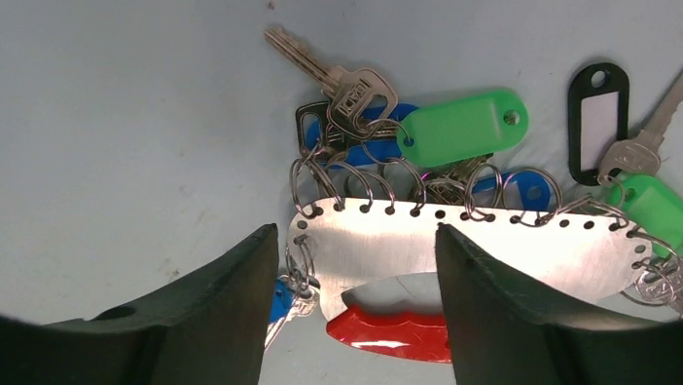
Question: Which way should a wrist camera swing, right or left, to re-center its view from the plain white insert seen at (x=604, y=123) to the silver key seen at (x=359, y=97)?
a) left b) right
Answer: a)

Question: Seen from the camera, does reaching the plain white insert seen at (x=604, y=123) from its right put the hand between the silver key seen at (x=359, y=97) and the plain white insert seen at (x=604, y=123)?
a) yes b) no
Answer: b)

